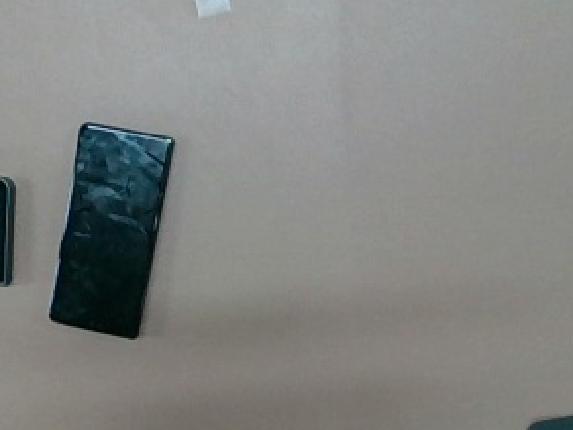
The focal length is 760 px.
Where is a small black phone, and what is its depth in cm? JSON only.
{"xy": [120, 165], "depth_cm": 57.1}
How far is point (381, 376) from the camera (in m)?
0.59
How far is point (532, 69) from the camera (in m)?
0.55
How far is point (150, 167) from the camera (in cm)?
56.8
